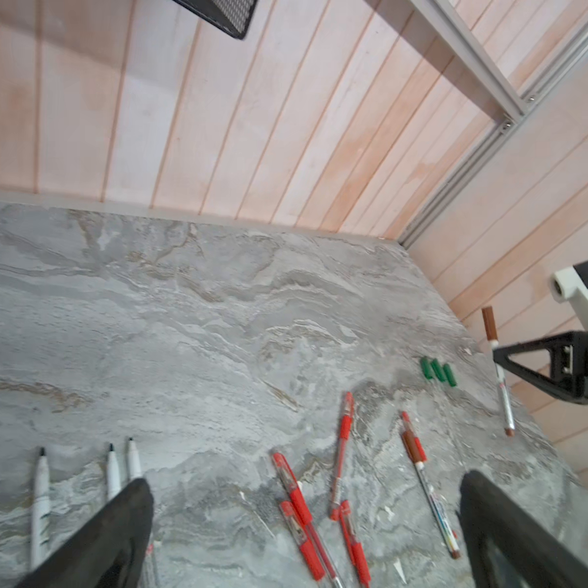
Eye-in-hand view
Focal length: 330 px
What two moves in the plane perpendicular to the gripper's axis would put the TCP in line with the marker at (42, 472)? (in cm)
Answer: The gripper should go 18.6 centimeters to the left and 11.7 centimeters down.
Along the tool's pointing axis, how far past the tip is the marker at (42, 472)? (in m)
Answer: Around 0.093 meters to go.
